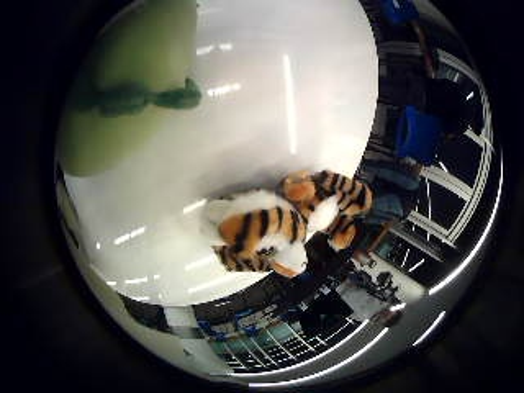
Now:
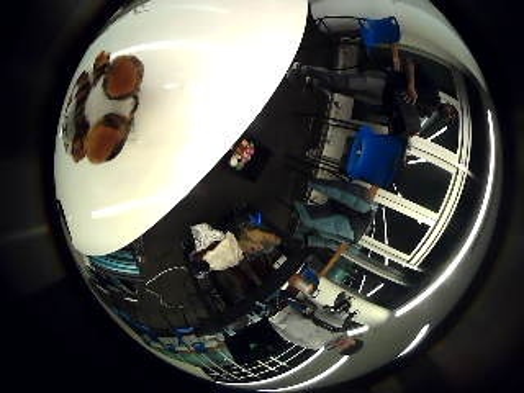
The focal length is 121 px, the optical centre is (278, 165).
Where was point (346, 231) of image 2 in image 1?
[396, 208]
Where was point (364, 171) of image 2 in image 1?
[411, 148]
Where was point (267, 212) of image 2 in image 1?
hidden
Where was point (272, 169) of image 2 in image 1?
hidden
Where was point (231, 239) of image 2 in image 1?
hidden
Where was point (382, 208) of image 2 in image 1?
[426, 182]
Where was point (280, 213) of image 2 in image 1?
hidden
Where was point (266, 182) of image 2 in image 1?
hidden
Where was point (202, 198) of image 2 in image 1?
hidden
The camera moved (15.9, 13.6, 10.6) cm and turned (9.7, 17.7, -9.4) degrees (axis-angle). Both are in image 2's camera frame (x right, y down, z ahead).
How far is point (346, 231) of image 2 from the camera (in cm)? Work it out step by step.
Same point in image 1: (396, 208)
Lens distortion: too large to triangulate
Depth by eye ≈ 83.2 cm
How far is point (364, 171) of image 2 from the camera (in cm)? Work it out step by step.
Same point in image 1: (411, 148)
Lens distortion: too large to triangulate
Depth by eye ≈ 91.2 cm
